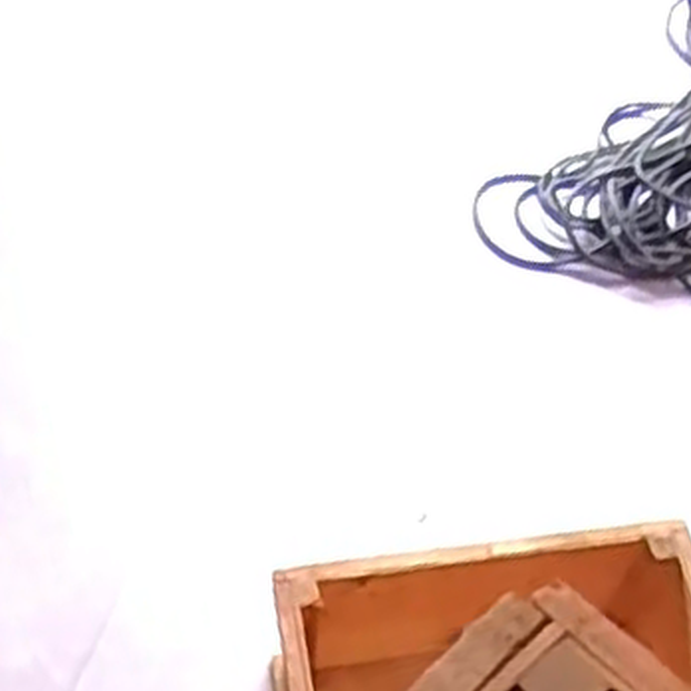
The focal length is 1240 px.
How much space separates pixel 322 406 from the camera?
1791mm

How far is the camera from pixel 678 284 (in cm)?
169.3

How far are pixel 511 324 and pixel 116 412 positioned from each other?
0.552m

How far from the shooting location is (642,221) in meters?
1.717

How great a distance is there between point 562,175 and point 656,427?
14.85 inches

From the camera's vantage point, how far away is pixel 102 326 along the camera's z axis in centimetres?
166.2

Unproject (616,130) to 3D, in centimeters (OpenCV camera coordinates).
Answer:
(39.0, -30.8, 180.3)

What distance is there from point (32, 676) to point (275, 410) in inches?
21.18

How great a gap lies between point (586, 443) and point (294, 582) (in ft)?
2.073

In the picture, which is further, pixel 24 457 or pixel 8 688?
pixel 24 457

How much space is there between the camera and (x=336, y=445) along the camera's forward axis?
1.728 m

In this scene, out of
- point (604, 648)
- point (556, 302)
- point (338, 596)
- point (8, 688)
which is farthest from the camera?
point (556, 302)

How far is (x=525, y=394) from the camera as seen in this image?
168.5 cm

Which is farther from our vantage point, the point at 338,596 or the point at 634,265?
the point at 634,265

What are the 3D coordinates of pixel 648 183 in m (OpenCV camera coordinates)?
(0.420, -0.224, 1.737)

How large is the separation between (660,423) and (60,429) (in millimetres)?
782

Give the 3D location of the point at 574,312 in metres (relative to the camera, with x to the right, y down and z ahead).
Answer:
(0.314, -0.044, 1.700)

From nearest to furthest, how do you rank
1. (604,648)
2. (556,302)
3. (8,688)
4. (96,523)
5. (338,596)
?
(604,648)
(338,596)
(8,688)
(96,523)
(556,302)

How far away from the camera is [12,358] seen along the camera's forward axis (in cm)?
162.0

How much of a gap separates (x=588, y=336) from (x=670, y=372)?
0.120 m

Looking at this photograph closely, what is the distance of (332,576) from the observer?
3.843 ft

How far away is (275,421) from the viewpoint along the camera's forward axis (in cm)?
173.0

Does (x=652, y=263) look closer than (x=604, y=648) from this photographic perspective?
No
